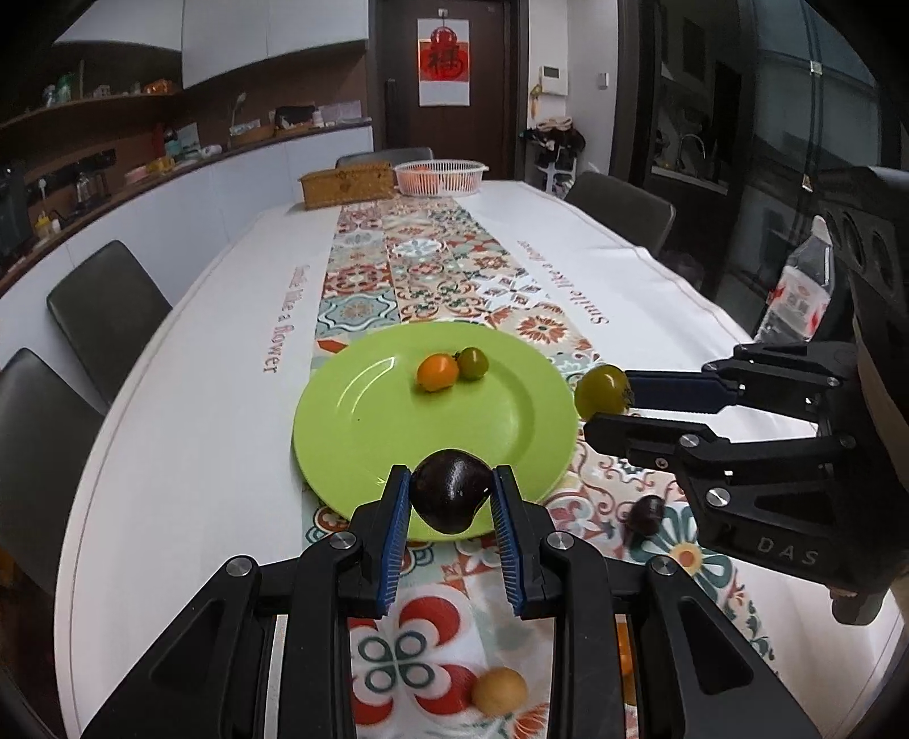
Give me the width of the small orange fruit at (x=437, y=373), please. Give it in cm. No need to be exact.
4 centimeters
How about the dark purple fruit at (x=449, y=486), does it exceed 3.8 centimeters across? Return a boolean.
false
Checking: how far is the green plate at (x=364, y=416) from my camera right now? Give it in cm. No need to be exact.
27 centimeters
